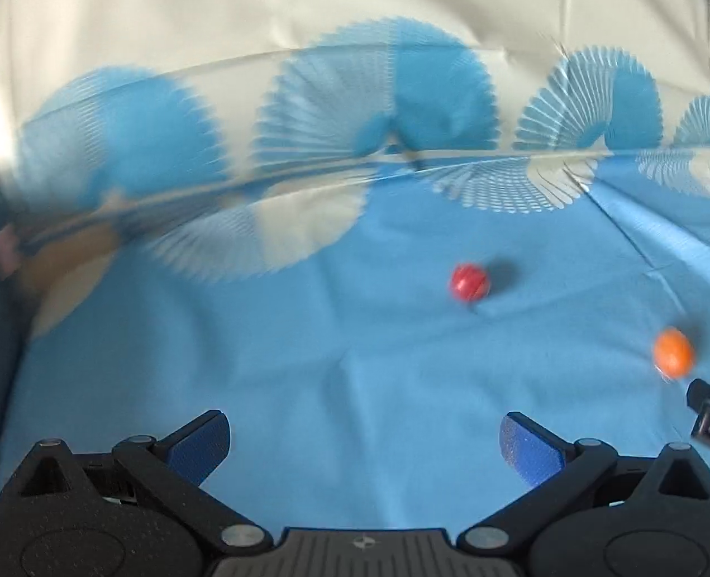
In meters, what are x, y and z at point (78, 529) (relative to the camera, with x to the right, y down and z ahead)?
(-0.048, 0.040, 0.050)

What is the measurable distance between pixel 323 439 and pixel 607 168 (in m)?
0.46

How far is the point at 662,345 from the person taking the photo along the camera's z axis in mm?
268

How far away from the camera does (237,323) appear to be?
13.30 inches

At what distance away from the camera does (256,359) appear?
31.2 cm

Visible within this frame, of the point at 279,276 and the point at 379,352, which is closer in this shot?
the point at 379,352

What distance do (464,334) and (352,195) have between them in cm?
19.5

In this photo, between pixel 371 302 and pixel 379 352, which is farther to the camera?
pixel 371 302

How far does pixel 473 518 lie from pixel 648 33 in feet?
1.98

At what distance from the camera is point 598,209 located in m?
0.40

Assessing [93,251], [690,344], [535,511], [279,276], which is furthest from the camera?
[93,251]

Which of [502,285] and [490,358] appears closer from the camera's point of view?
[490,358]

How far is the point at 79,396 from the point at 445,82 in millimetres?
468

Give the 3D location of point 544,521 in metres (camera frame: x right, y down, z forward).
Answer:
(0.034, 0.041, 0.060)

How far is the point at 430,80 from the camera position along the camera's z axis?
1.288ft

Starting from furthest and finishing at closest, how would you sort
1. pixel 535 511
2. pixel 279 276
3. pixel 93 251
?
pixel 93 251 > pixel 279 276 > pixel 535 511

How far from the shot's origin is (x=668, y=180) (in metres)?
0.43

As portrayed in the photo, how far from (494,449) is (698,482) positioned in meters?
0.20

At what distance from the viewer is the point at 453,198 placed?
421 mm

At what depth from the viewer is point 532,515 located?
62mm

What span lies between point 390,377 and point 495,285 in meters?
0.13

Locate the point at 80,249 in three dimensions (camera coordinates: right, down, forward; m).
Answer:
(-0.319, -0.050, 0.406)

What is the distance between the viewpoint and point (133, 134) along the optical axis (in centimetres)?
35.8
